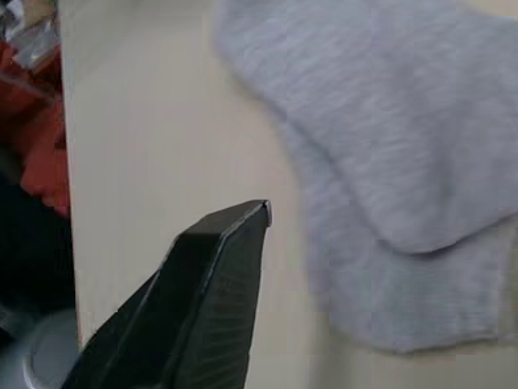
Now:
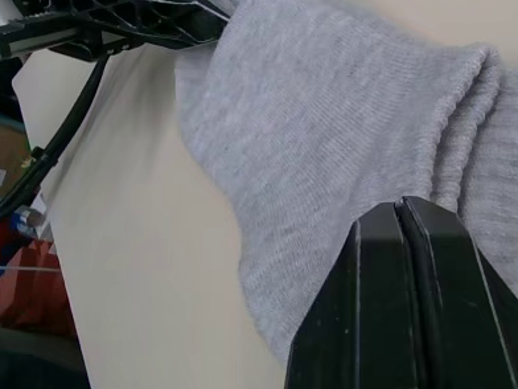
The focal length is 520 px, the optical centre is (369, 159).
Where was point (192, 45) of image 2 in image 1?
moved
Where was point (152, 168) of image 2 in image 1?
[177, 51]
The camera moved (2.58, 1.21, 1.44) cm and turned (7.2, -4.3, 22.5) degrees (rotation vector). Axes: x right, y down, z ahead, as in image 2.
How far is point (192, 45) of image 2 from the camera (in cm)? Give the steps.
Same point in image 1: it moved, so can't triangulate
Estimated depth ≈ 24.0 cm
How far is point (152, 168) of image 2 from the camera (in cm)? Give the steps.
Same point in image 1: (177, 51)
Lens distortion: small
Without the rotation = (177, 51) rotated by (-7.2, 4.3, -22.5) degrees = (208, 189)
Parallax in x = 208 − 152 = 56 px
Pixels from centre = 208 − 369 = -161 px
Depth = (focal length × move right − pixels from centre × move ahead) / parallax = (520 × 2.58 − (-161) × 1.44) / 56 = (1341.6 − (-231.84)) / 56 = 1573.44 / 56 = 28.1 cm
